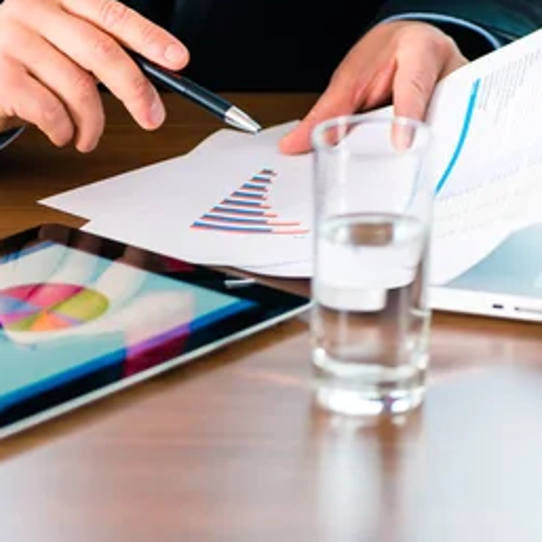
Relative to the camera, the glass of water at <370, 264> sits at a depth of 1.346 metres.
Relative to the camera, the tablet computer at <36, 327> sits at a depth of 1.409 metres.
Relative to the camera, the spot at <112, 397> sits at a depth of 1.357 metres.
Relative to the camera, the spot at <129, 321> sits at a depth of 1.421 metres.
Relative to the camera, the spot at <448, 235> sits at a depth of 1.482 metres.
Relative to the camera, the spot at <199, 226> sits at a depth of 1.569 metres.
